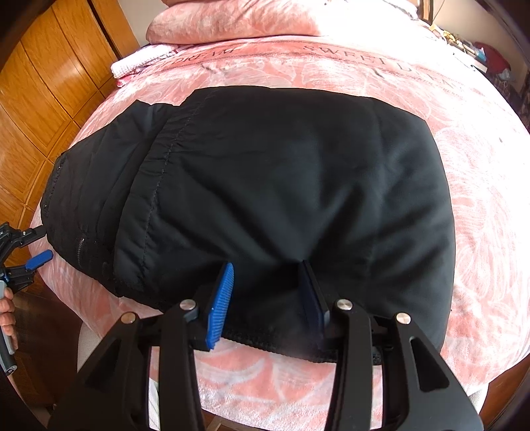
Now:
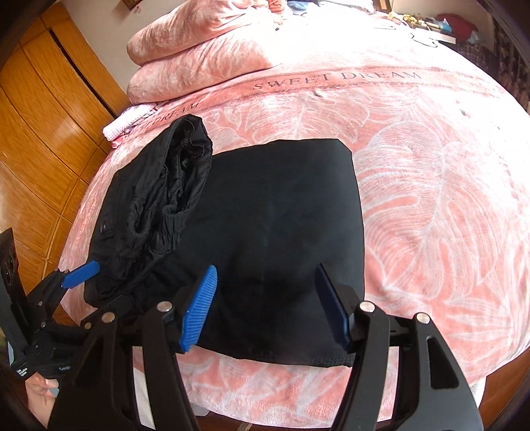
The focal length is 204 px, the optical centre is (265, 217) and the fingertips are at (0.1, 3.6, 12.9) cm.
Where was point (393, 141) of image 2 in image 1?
[453, 143]
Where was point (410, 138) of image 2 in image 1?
[465, 145]
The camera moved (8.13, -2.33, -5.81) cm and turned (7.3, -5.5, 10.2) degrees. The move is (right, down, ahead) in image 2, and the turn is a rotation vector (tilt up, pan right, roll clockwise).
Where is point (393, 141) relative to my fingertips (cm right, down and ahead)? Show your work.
Same point in image 1: (453, 143)
Lens distortion: too large to triangulate
Depth ≈ 22.2 cm
Right of the camera ≈ 17.3 cm
Down from the camera ≈ -10.4 cm
Offset = (right, down, depth) - fingertips = (17.3, -10.4, 22.2) - (0.1, 3.6, 12.9) = (17.2, -14.0, 9.3) cm
Between the fingers? no
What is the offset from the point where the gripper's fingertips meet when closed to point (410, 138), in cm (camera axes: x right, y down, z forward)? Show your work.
Same point in image 1: (465, 145)
Lens distortion: too large to triangulate
Depth ≈ 21.4 cm
Right of the camera ≈ 20.1 cm
Down from the camera ≈ -11.0 cm
Offset = (right, down, depth) - fingertips = (20.1, -11.0, 21.4) - (0.1, 3.6, 12.9) = (20.0, -14.6, 8.5) cm
Between the fingers? no
